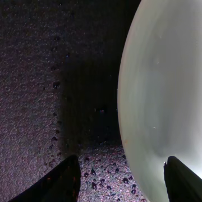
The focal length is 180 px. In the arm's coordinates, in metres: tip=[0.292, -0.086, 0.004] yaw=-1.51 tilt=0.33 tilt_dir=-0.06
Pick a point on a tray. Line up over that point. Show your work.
Tray: at (9, 84)
Where the gripper would land: (120, 156)
Offset right in the picture: about -0.061 m
Offset up in the picture: about 0.041 m
Picture right, in the arm's axes = (cos(yaw), sin(yaw)) = (cos(-1.51), sin(-1.51)) = (0.061, -0.998)
Picture up, in the arm's axes = (-sin(yaw), cos(yaw)) = (0.998, 0.061)
Move = offset right * picture right + offset up * picture up = -0.061 * (0.061, -0.998) + 0.041 * (0.998, 0.061) = (0.037, 0.063) m
Goal = tip + move = (0.292, -0.086) + (0.037, 0.063) = (0.329, -0.023) m
Distance to move = sqrt(0.037^2 + 0.063^2) = 0.073 m
Already lined up (within 0.02 m)? 0.073 >= 0.02, so no
